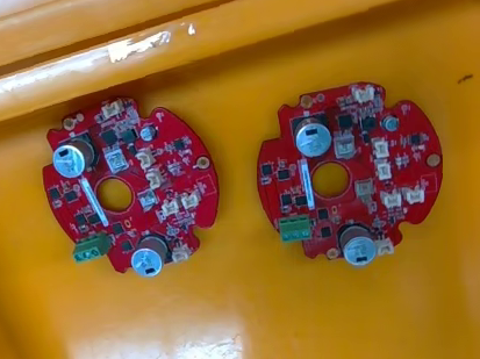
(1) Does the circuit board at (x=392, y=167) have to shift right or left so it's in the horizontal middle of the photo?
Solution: left
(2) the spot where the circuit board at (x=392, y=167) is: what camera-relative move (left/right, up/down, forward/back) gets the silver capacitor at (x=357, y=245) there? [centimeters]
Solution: right: 1.7; up: 3.9; back: 0.3
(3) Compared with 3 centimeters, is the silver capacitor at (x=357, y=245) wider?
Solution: no
